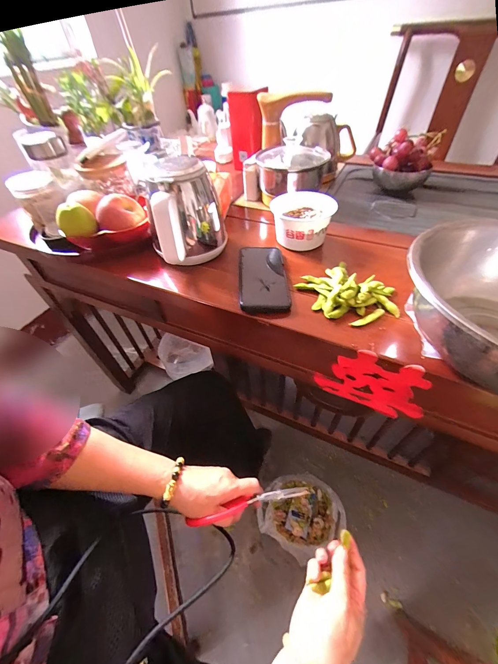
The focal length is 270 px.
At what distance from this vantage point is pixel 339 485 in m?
0.900

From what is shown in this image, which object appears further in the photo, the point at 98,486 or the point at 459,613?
the point at 459,613

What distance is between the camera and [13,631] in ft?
0.625

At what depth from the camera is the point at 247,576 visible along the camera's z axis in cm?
75.0

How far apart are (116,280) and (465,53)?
1.654m

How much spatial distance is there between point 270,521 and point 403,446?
1.481 ft

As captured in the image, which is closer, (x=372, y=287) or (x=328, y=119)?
(x=372, y=287)

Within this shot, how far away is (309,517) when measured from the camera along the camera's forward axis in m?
0.686

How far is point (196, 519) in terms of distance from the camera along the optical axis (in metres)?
0.344

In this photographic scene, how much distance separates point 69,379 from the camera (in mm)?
1331

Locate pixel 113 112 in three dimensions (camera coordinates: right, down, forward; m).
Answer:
(-0.410, -0.663, 0.817)

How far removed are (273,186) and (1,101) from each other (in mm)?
642

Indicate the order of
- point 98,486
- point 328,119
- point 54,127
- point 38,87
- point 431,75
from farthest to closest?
point 431,75 → point 328,119 → point 54,127 → point 38,87 → point 98,486

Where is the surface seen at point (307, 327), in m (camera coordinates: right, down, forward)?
(0.082, -0.007, 0.381)

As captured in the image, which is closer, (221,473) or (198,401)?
(221,473)

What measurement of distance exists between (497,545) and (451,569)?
6.53 inches

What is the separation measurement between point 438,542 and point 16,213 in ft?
4.933

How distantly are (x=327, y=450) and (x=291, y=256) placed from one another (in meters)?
0.738

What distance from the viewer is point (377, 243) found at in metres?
0.528

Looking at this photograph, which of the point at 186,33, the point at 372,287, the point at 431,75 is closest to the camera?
the point at 372,287

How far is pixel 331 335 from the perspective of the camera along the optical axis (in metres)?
0.370

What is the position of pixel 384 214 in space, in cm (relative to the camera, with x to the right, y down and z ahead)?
(30.6, -26.5, 60.9)

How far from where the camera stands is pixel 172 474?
0.352m
